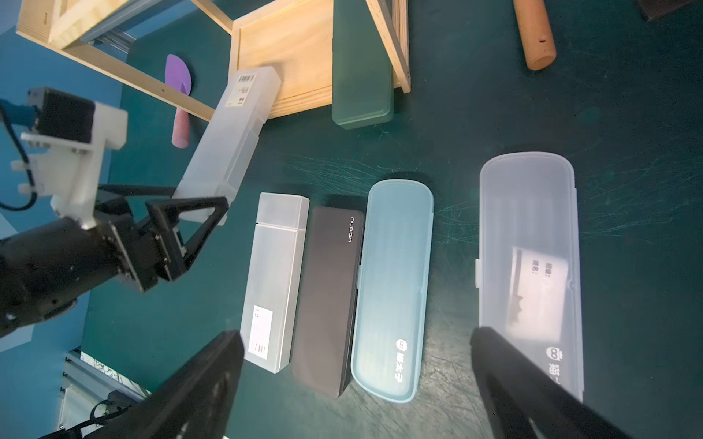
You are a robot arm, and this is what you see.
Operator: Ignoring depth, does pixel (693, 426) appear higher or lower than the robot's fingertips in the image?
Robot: lower
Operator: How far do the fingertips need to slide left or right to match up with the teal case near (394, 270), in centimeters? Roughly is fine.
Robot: 5 right
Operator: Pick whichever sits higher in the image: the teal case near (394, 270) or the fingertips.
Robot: the teal case near (394, 270)
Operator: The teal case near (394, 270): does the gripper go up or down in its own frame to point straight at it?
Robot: down
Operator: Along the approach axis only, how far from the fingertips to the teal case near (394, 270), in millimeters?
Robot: 152
